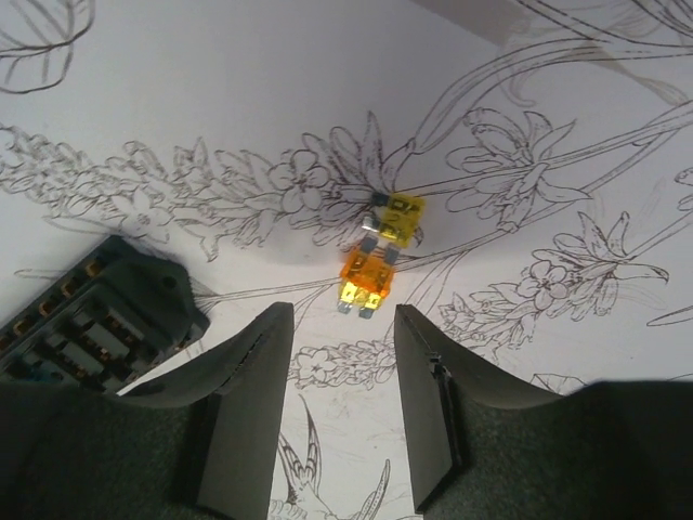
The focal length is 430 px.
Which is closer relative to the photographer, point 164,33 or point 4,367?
point 164,33

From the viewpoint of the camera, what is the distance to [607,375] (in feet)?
0.614

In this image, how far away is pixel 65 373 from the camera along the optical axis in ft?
0.527

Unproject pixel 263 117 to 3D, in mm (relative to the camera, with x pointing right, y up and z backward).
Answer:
(-28, 47, -139)

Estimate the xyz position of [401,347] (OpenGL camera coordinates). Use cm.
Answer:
(1.7, -2.8, -14.3)

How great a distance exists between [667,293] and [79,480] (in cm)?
19.6

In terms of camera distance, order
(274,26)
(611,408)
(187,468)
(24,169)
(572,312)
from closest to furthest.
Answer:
(611,408), (187,468), (274,26), (24,169), (572,312)

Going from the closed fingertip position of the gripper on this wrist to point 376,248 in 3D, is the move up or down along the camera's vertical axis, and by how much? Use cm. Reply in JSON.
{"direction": "up", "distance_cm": 2.3}

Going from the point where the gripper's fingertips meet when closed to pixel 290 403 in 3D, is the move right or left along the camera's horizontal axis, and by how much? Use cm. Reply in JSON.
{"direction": "left", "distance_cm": 2.3}

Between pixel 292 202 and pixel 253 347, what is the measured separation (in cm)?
6.8

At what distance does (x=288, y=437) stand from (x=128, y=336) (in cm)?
10.0

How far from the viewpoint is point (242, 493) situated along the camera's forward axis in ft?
0.273

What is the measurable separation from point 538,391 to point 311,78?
10.8cm

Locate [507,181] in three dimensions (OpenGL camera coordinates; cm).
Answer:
(5.4, 2.8, -14.6)

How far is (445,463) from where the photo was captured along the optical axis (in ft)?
0.246

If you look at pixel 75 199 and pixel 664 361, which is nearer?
pixel 75 199

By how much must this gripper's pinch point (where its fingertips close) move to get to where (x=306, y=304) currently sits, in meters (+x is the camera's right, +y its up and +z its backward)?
(-0.012, 0.001, -0.026)

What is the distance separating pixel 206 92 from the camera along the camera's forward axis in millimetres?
136

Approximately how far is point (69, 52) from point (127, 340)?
96 millimetres

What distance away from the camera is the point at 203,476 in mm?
63

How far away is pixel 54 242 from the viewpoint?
6.47 inches

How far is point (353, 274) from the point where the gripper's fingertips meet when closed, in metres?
0.019

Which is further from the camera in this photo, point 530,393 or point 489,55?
point 489,55

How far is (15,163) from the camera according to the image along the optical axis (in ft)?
0.491

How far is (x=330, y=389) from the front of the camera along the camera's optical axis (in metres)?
0.197

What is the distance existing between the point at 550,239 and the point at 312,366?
0.366 feet

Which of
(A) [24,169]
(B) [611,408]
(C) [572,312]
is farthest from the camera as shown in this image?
(C) [572,312]
